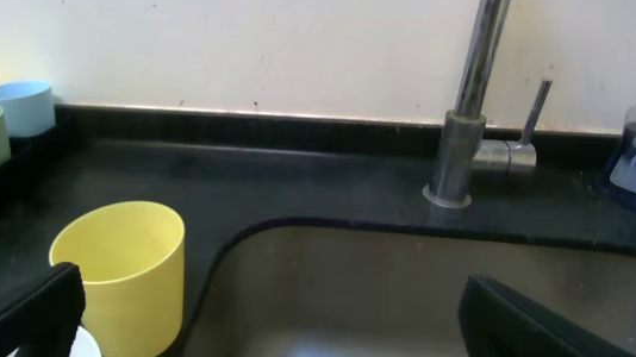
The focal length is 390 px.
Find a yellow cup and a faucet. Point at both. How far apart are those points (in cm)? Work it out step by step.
Yellow cup: pixel (123, 242), depth ≈ 26.5 cm
Faucet: pixel (469, 154), depth ≈ 36.9 cm
Offset in the image plane ≈ 29.4 cm
Depth offset = 36.9 − 26.5 = 10.4 cm
Distance = √(offset in the image plane² + depth offset²) = √(29.4² + 10.4²) = 31.2 cm
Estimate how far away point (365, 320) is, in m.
0.318
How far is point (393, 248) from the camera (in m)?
0.350
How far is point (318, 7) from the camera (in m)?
0.430
